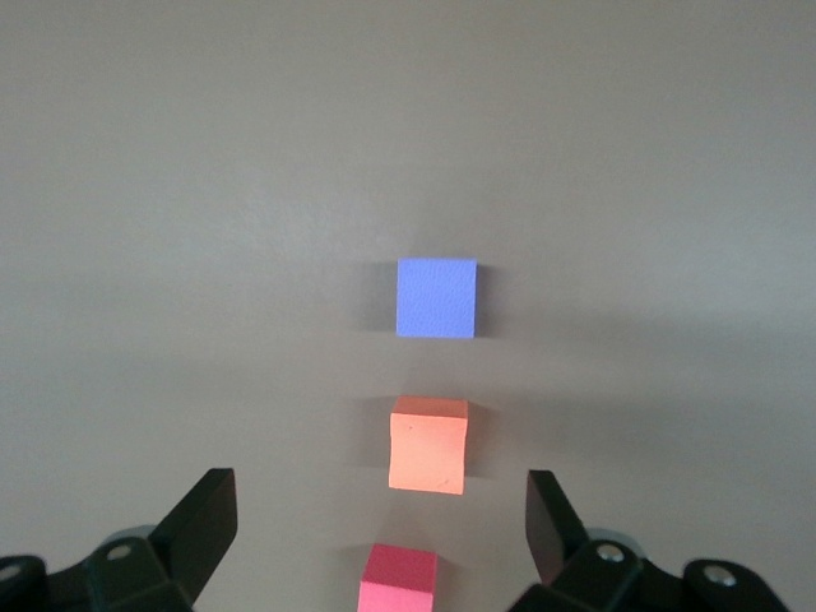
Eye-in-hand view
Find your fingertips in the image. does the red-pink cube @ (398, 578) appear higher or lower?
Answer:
Lower.
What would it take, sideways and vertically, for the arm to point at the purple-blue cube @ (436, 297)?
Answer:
Right 2.9cm, up 5.4cm.
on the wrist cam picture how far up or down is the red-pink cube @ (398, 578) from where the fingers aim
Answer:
Down 18.4cm.
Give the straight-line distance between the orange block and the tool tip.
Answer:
23.1cm.
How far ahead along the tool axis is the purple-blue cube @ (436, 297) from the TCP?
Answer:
22.0cm.
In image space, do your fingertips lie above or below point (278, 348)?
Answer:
Below.
